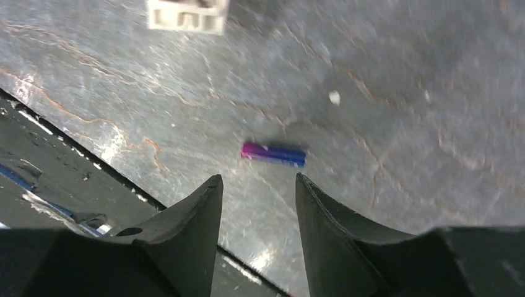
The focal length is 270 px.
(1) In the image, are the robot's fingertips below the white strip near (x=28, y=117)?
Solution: Yes.
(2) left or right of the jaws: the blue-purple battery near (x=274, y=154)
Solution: Pretty sure it's right.
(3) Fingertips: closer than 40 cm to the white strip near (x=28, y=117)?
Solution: yes
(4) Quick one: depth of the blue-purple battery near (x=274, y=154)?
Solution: Maybe 18.4 cm.
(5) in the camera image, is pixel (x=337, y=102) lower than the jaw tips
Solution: No.
